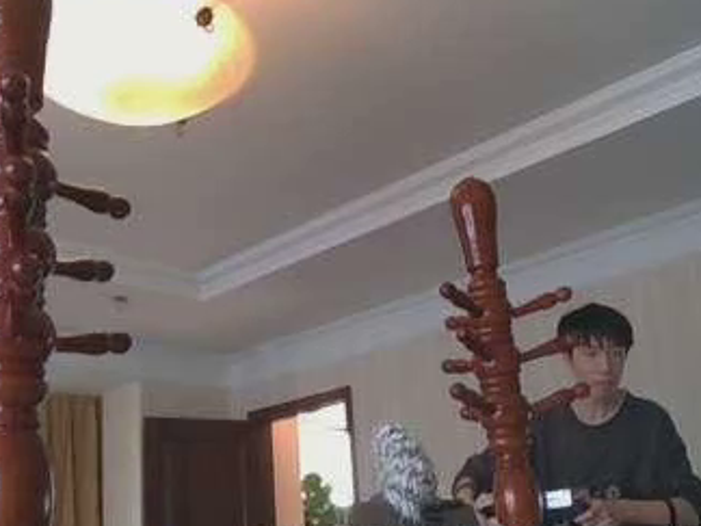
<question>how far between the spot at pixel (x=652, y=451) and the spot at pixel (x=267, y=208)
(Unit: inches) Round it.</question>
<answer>85 in</answer>
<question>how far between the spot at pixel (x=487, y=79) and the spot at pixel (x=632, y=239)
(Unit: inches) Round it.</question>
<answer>58 in</answer>
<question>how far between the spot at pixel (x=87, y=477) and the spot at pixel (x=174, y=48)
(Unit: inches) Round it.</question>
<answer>163 in</answer>
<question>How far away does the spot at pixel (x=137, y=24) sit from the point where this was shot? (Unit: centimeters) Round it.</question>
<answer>186 cm</answer>
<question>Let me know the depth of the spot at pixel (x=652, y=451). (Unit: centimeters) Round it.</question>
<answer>218 cm</answer>
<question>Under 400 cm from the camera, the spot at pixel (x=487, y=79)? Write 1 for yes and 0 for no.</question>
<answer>1</answer>
